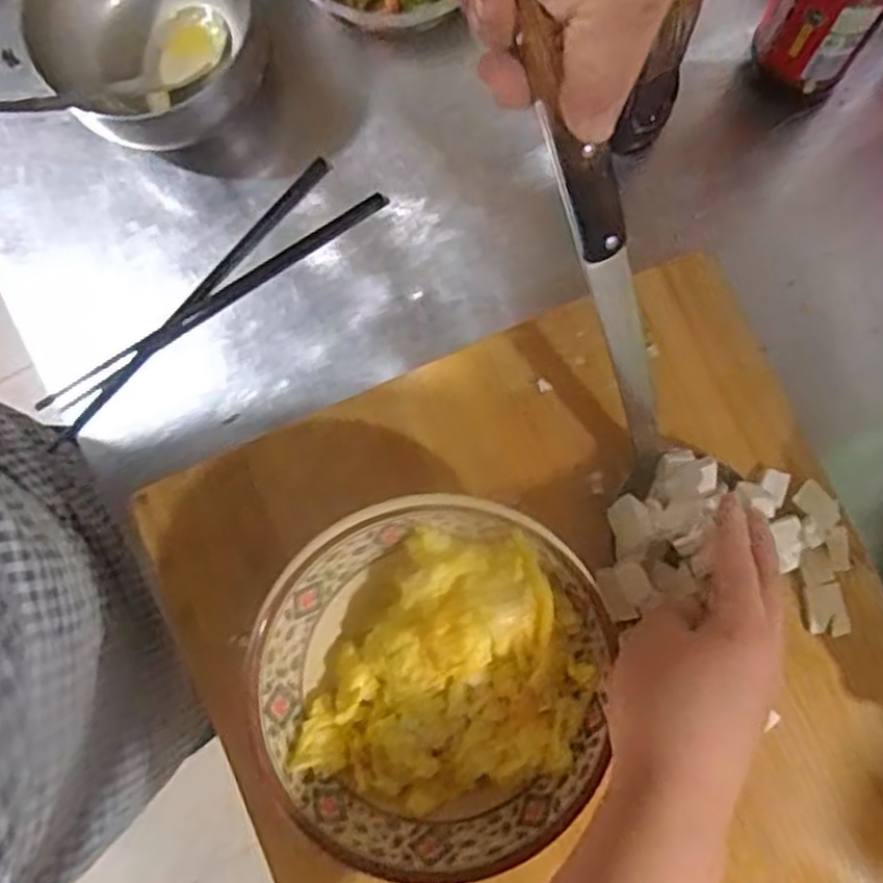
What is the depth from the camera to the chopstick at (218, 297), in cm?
50.2
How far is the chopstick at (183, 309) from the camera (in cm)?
50.3
